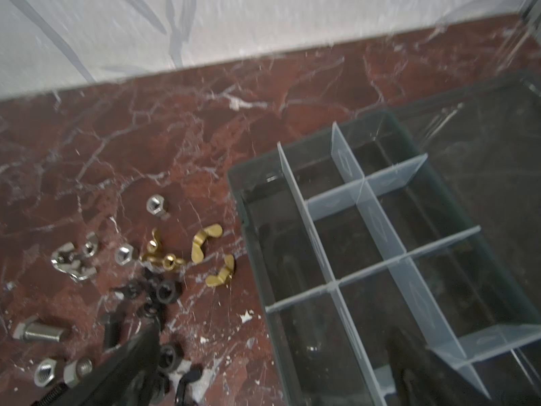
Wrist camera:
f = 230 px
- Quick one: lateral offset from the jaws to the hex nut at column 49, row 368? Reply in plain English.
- The lateral offset of the hex nut at column 49, row 368 from the gripper fingertips is 23.8cm to the left.
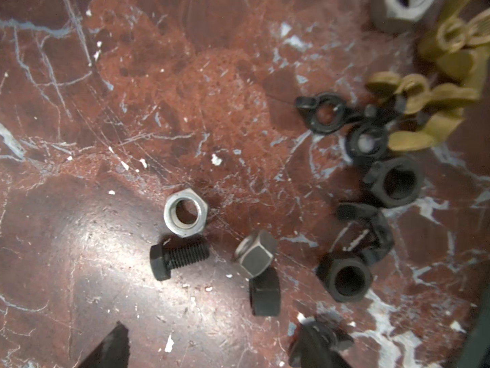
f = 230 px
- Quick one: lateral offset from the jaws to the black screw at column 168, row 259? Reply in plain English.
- The lateral offset of the black screw at column 168, row 259 from the gripper fingertips is 2.2cm to the left.
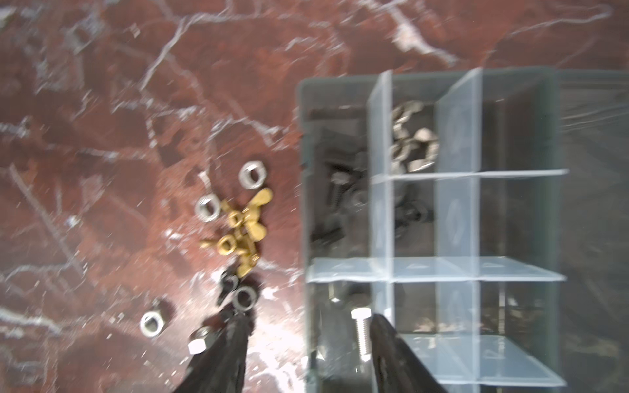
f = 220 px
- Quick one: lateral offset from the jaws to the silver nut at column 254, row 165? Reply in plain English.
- The lateral offset of the silver nut at column 254, row 165 from the gripper fingertips is 4.9cm to the left.
